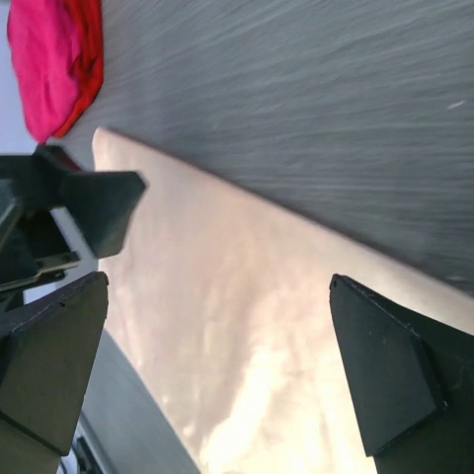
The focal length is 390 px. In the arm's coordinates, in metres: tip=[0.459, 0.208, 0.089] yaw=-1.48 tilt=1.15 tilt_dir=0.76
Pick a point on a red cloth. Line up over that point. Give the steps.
Red cloth: pixel (91, 43)
Spot straight below the gripper: (334, 267)
Gap right in the image ~ -0.310 m
Gap up in the image ~ 0.204 m
Image right, in the arm's axes = (cos(yaw), sin(yaw)) = (cos(-1.48), sin(-1.48)) = (0.091, -0.996)
Image up, in the arm's axes = (-sin(yaw), cos(yaw)) = (0.996, 0.091)
Move = gap right * image right + gap up * image up = -0.310 * (0.091, -0.996) + 0.204 * (0.996, 0.091) = (0.175, 0.327) m
Goal = tip + move = (0.459, 0.208) + (0.175, 0.327) = (0.634, 0.535) m
Length of the move = sqrt(0.175**2 + 0.327**2) = 0.371 m
Lined up to begin with (within 0.02 m)? 0.371 >= 0.02, so no
